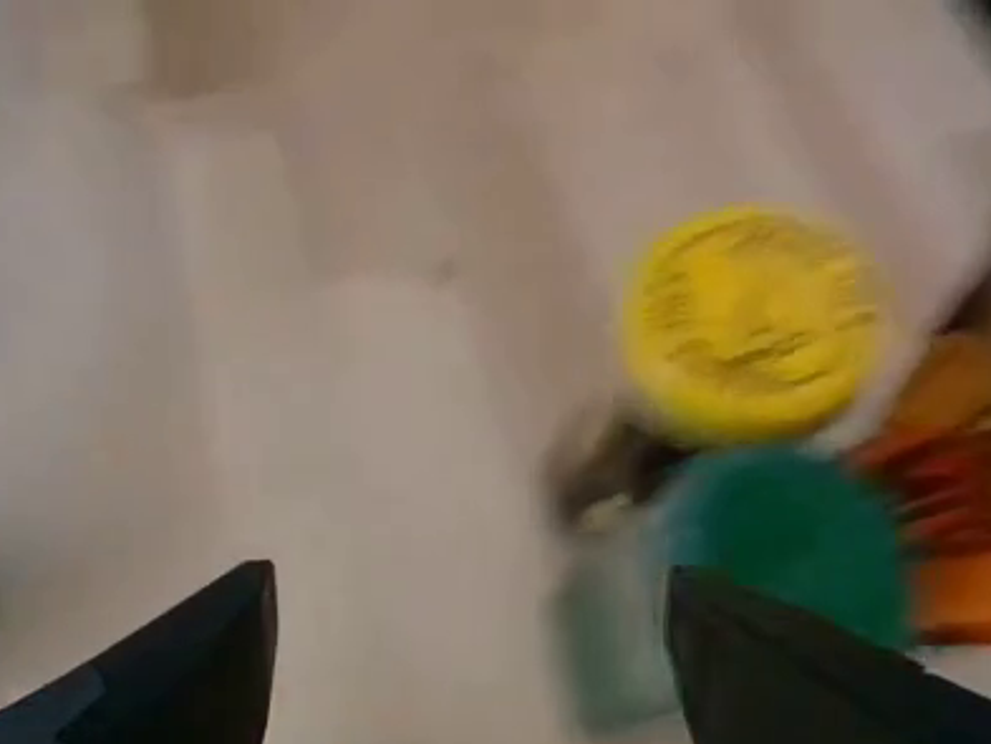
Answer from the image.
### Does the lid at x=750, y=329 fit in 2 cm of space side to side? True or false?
false

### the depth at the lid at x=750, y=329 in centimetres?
14.8 cm

